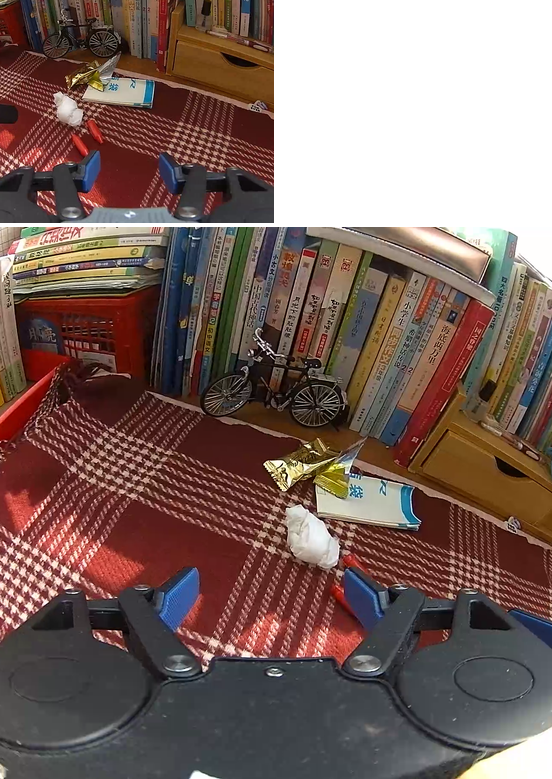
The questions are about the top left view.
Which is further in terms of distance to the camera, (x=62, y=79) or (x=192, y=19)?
(x=62, y=79)

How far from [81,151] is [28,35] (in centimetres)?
37.2

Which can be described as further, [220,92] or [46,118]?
[220,92]

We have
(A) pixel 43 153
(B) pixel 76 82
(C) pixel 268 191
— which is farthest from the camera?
(B) pixel 76 82

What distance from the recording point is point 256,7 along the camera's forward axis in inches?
11.15

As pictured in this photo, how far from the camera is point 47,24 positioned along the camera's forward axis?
1.350ft

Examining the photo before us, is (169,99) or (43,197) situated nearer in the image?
(43,197)

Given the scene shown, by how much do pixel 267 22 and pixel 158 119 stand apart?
28.0 cm

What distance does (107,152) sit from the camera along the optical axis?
0.901ft

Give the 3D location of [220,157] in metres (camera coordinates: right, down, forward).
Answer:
(0.120, 0.067, 0.267)

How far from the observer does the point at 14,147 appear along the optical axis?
0.891 feet

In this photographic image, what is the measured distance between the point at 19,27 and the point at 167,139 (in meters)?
0.446

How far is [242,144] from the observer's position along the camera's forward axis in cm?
27.7

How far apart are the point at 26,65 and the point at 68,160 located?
0.282m

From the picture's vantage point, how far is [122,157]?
0.884 feet

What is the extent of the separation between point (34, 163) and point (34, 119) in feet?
0.277

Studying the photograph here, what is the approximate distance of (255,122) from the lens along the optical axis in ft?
0.988

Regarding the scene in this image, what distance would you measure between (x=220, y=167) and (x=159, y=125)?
4.42 inches

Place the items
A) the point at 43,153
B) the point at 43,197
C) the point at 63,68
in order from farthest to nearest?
1. the point at 63,68
2. the point at 43,153
3. the point at 43,197

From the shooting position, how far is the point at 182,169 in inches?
3.72

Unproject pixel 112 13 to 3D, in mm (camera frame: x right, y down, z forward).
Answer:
(-52, -212, 396)

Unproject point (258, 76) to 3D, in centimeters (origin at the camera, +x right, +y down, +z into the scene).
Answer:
(21.6, -6.1, 30.7)

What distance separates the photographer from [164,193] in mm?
235
